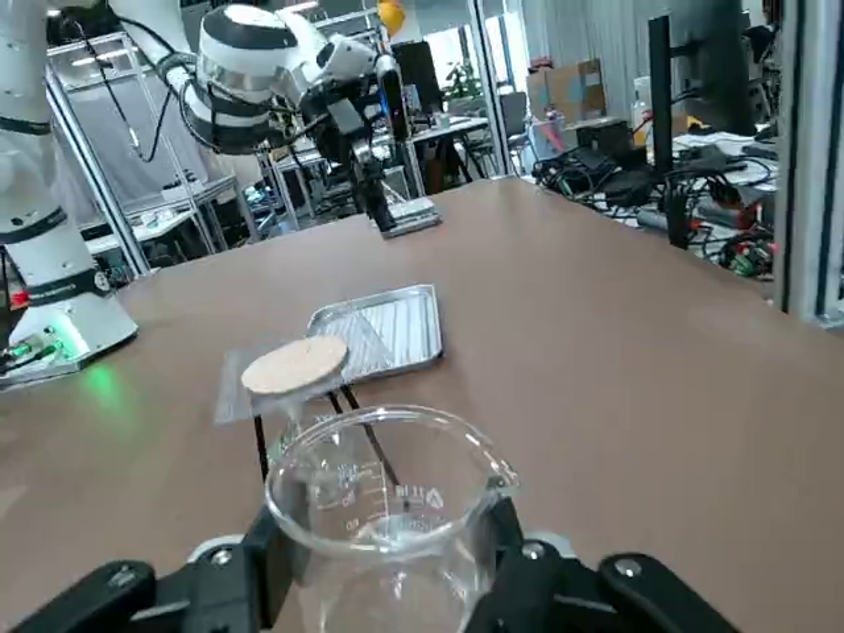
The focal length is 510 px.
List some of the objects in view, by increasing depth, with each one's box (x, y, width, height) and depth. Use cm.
1. round wooden disc: [241, 336, 107, 58], 37.2 cm
2. clear plastic sheet: [214, 315, 175, 116], 62.5 cm
3. silver metal tray: [307, 285, 136, 99], 69.2 cm
4. black computer monitor: [649, 0, 107, 173], 105.5 cm

